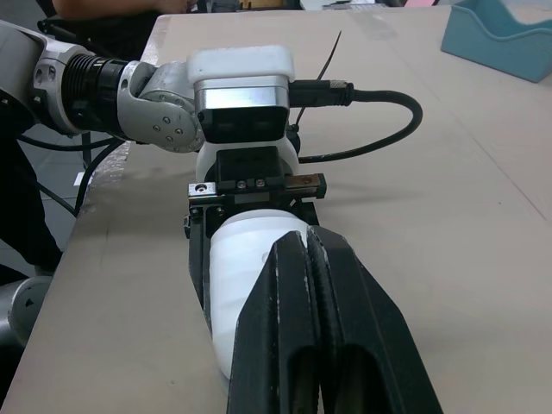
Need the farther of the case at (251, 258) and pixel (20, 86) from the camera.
pixel (20, 86)
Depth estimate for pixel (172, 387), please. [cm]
18.7 cm
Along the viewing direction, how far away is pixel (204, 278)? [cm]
16.0 cm
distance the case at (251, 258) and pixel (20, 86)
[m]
0.229 m
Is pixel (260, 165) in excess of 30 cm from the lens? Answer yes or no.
no
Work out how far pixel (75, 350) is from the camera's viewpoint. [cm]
20.2 cm
